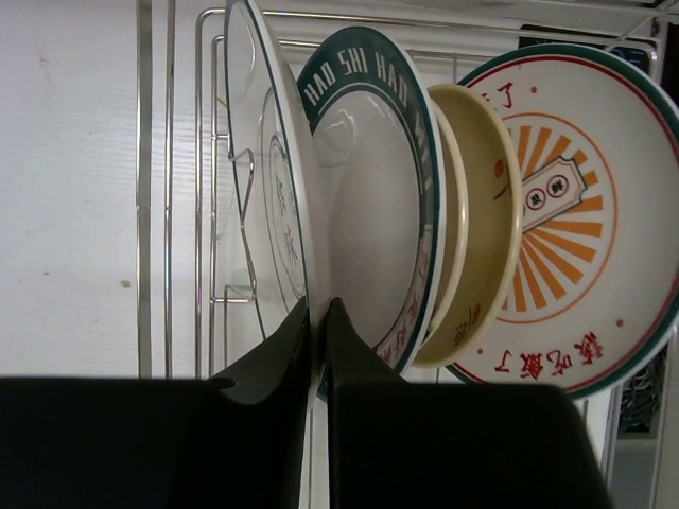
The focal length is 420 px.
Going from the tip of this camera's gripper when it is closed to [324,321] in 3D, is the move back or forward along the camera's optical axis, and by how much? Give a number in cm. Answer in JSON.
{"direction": "back", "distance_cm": 2.1}

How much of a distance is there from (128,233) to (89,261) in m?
0.035

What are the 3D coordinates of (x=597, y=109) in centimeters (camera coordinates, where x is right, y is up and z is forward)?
(11.6, 6.8, 18.5)

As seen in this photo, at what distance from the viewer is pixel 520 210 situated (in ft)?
0.546

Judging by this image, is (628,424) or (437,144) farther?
(628,424)

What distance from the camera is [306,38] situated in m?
0.292

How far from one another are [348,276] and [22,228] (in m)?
0.254

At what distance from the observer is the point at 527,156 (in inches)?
8.64

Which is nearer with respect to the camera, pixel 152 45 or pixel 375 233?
pixel 375 233

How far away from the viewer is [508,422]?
0.032 metres

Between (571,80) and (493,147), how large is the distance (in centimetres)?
5.5

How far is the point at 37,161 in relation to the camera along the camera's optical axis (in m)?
0.287

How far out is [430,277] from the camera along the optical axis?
0.448 ft

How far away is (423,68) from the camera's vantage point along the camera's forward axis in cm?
30.1

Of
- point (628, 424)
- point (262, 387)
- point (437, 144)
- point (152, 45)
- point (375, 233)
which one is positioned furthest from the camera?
point (628, 424)

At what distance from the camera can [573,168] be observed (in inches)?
7.86

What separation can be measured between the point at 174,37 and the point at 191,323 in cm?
20.3

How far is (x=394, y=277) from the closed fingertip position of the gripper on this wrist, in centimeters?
3.4

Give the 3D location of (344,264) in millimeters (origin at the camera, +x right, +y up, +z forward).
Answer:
(2, -2, 184)

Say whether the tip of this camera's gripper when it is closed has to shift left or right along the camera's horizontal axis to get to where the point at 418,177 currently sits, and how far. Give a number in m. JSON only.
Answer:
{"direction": "right", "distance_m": 0.035}

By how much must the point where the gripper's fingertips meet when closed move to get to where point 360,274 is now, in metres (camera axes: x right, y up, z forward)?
(0.015, 0.011, 0.030)

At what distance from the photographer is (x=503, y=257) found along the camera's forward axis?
0.174m

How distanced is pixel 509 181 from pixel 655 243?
6.4 centimetres

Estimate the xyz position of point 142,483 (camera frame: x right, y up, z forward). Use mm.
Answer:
(-14, -16, 30)

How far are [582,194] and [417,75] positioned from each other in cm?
11.0

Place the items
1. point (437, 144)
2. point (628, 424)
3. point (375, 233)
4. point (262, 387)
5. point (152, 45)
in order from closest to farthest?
point (262, 387), point (437, 144), point (375, 233), point (152, 45), point (628, 424)

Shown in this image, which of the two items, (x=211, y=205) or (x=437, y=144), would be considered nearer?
(x=437, y=144)
